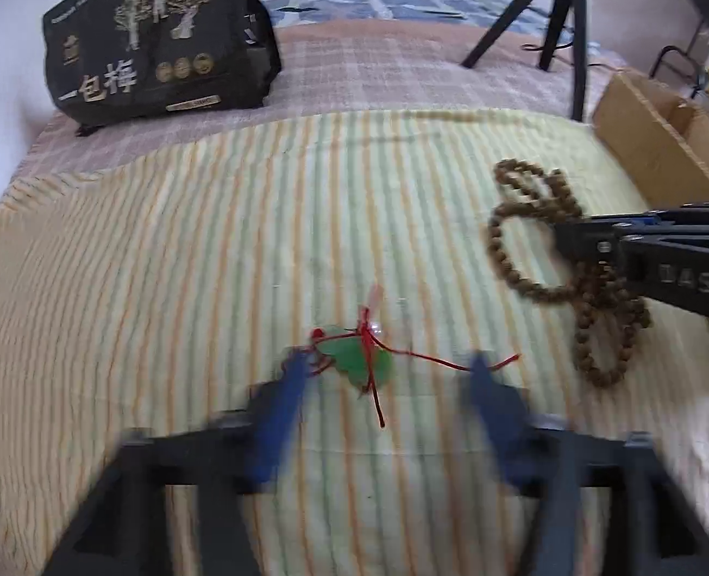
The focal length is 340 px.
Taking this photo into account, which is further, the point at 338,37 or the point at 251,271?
the point at 338,37

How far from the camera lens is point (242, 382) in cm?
12.5

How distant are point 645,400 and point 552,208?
0.118 metres

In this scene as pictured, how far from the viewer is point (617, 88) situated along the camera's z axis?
0.167 m

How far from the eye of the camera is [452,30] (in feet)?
1.075

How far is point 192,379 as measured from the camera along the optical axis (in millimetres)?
124

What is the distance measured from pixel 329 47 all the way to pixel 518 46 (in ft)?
0.834

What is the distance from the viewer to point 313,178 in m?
0.177

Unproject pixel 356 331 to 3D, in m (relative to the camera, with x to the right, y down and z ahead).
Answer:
(0.001, 0.017, 0.136)

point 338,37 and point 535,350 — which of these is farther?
point 338,37

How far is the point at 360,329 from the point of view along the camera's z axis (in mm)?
136

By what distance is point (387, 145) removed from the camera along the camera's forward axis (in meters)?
0.191

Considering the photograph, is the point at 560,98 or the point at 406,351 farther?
the point at 560,98

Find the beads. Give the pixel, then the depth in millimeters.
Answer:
(524,231), 160 millimeters

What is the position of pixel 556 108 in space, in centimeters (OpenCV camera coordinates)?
(18.7, -16.8, 23.9)

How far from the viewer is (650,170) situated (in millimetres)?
160

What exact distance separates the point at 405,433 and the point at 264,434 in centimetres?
6.0

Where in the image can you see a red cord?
[368,339]

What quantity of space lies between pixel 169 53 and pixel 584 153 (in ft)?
1.071

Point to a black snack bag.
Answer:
(155, 30)
